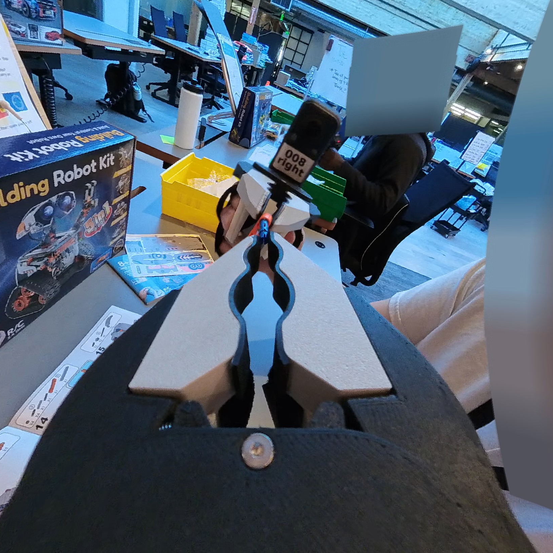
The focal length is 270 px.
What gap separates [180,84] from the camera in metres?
4.182

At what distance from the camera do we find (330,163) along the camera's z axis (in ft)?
3.552

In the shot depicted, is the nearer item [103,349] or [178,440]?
[178,440]

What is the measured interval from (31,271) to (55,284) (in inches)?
2.29

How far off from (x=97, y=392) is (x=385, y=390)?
0.068 meters

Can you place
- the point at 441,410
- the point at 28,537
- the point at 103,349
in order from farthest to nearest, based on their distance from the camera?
the point at 103,349
the point at 441,410
the point at 28,537

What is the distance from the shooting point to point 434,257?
3.106m

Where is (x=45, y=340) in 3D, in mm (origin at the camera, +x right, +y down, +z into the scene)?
(-309, 83, 358)

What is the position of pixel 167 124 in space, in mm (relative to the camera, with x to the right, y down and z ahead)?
(-1369, -1940, 3270)

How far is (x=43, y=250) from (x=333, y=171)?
1018mm

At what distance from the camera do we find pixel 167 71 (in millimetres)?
3849

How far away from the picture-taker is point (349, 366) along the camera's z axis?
0.235 feet

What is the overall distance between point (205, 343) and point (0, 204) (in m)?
0.303

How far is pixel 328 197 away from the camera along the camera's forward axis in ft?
2.855

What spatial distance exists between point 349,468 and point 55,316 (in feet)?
1.546

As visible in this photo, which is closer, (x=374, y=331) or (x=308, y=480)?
(x=308, y=480)

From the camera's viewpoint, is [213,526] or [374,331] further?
[374,331]

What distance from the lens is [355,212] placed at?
3.928ft

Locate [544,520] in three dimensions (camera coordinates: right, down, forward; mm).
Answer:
(215, 194, 239)

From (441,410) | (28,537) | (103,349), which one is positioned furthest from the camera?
(103,349)

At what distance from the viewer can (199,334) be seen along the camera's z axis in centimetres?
7.9

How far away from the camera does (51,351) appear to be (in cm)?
35.2

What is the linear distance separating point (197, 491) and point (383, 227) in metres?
1.394
